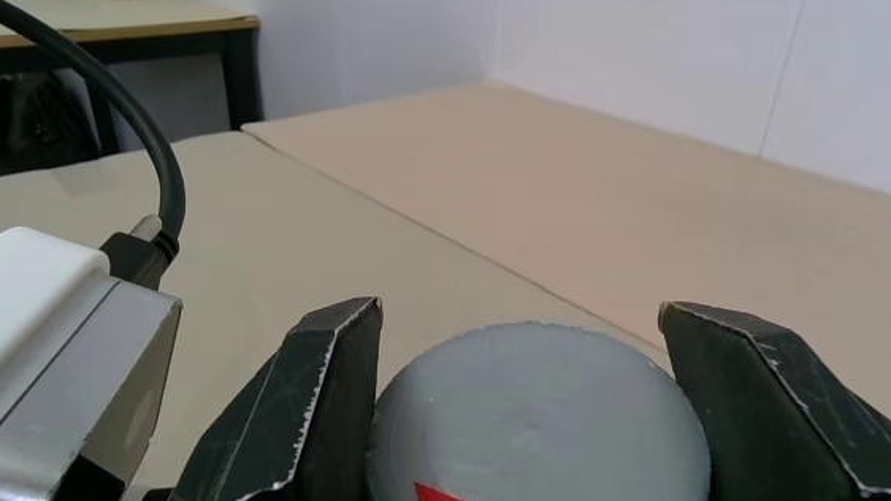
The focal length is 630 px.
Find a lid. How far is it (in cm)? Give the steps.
Position in the image: (539, 447)
Opposite edges: (373, 425), (708, 497)
Span in pixels = sqrt((708 - 373)^2 + (497 - 425)^2) = 343 px
Physical span ≈ 4.3 cm
Distance = focal length * physical span / span in pixels = 630 * 4.3 / 343 = 7.9 cm
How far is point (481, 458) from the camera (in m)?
0.08
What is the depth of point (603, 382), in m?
0.09
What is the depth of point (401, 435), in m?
0.08
